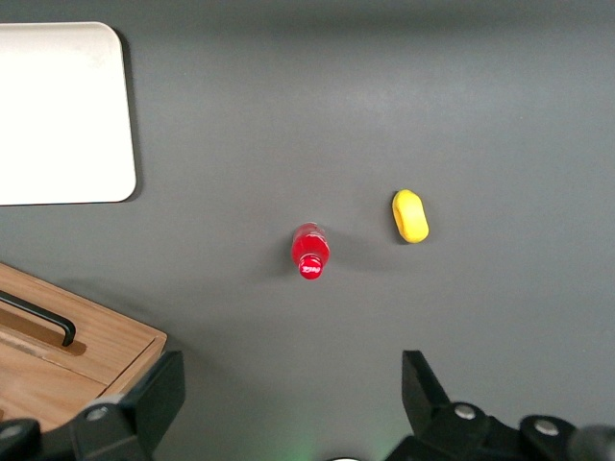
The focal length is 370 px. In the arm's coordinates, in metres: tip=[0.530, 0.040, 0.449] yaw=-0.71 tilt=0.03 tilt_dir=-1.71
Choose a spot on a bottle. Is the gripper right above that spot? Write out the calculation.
Bottle: pixel (310, 249)
Going straight down, the gripper lands at: (302, 219)
Error right in the image ≈ 0.013 m
Error up in the image ≈ -0.024 m
Image right, in the arm's axes = (cos(yaw), sin(yaw)) = (cos(-0.71), sin(-0.71)) = (0.758, -0.652)
Image up, in the arm's axes = (-sin(yaw), cos(yaw)) = (0.652, 0.758)
Move = error right × image right + error up × image up = 0.013 × (0.758, -0.652) + (-0.024) × (0.652, 0.758) = (-0.006, -0.027) m
Goal = tip + move = (0.530, 0.040) + (-0.006, -0.027) = (0.524, 0.013) m
Distance to move = √((-0.006)² + (-0.027)²) = 0.028 m
Lined up (within 0.02 m)? 0.028 ≥ 0.02, so no
